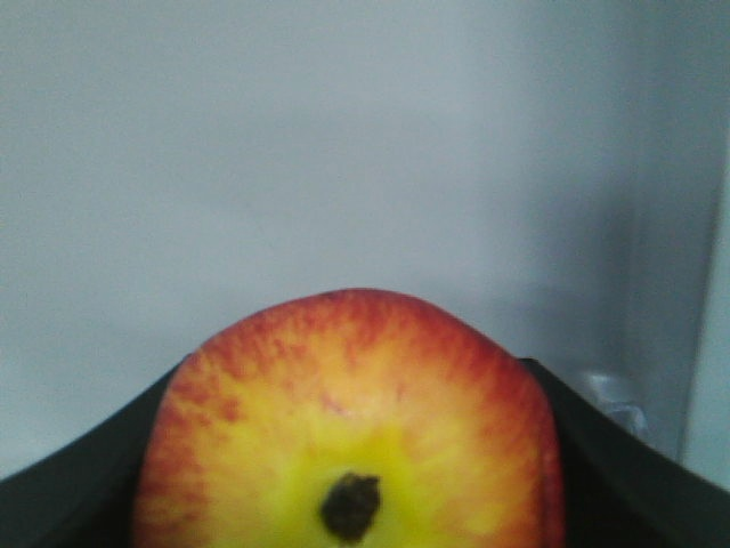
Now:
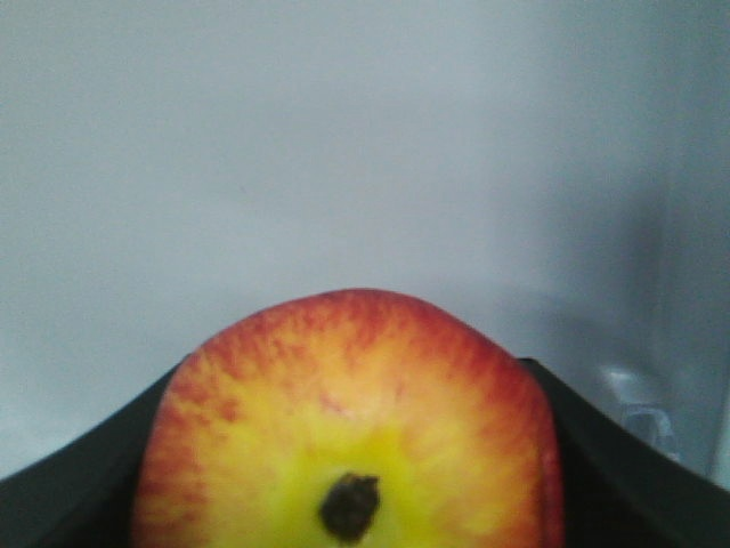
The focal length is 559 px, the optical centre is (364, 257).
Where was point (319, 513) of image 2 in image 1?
moved
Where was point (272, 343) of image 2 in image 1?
moved
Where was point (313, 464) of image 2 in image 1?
moved
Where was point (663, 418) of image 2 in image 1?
[638, 413]
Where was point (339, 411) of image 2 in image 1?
moved
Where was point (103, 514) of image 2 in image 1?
on the gripper
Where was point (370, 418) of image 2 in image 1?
moved
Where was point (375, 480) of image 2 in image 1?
moved
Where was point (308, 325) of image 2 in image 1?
moved
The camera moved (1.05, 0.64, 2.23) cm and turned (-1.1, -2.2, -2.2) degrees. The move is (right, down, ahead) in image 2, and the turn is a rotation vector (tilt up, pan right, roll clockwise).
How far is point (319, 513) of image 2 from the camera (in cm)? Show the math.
In image 1: it moved, so can't triangulate
Depth ≈ 7.4 cm
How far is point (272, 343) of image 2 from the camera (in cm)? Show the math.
In image 1: it moved, so can't triangulate
Depth ≈ 8.5 cm
